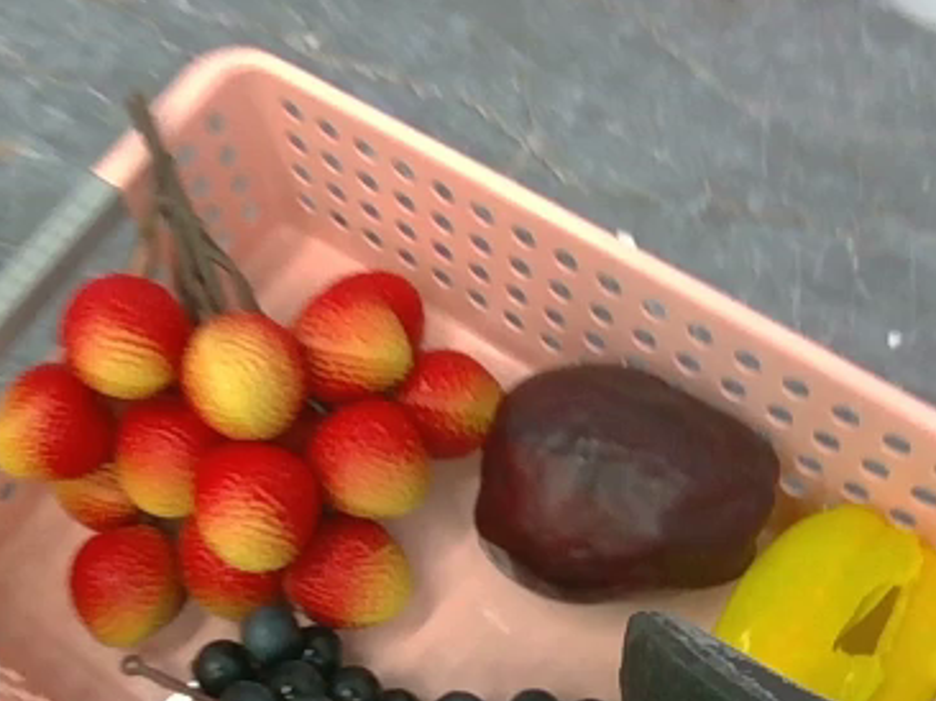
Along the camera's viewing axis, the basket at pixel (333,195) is 38.2cm out.
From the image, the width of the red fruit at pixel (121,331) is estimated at 3.4cm.
